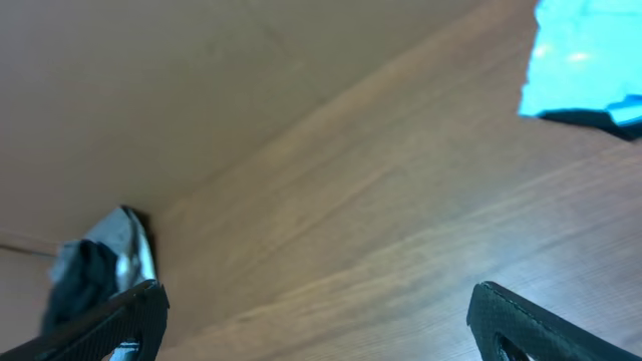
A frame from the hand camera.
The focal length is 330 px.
depth of point (193, 263)

0.667 m.

Is distance camera to point (640, 151) smaller than 0.2 m?

No.

What's the extra depth of point (91, 249) beyond point (222, 91)?

0.100 m.

